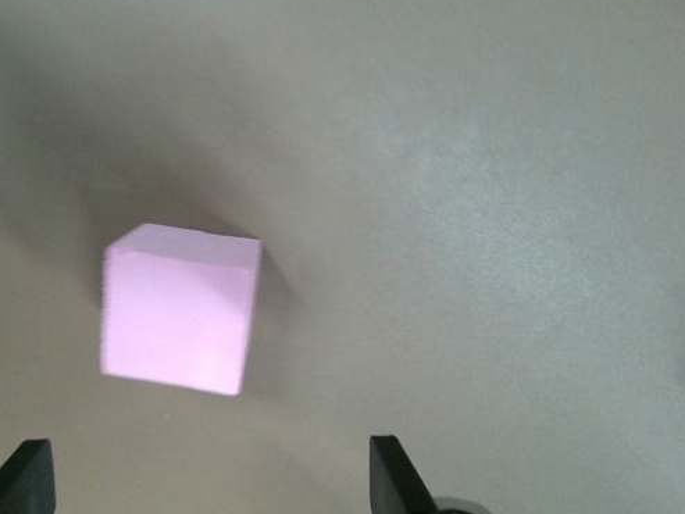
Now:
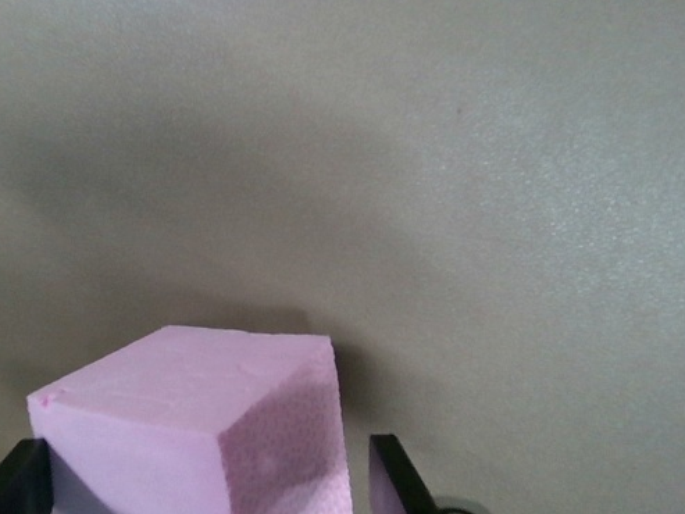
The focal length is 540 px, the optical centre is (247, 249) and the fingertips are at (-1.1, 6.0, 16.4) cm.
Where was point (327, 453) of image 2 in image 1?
[246, 309]
